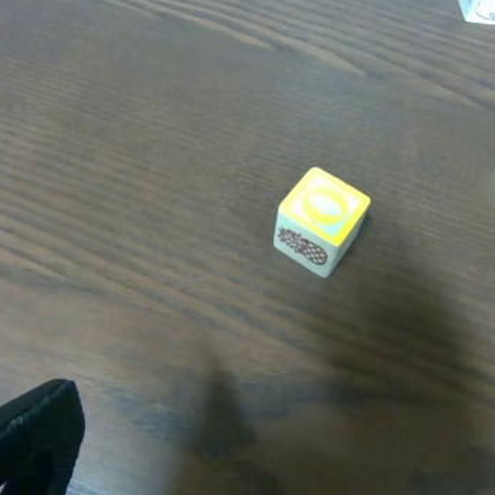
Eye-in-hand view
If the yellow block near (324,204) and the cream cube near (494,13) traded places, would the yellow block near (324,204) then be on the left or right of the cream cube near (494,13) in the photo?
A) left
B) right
B
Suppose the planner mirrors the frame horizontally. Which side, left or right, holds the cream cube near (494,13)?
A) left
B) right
A
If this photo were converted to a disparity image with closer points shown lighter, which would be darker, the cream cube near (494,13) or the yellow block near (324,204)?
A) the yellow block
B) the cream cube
B
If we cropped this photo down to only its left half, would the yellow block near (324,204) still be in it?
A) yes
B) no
B
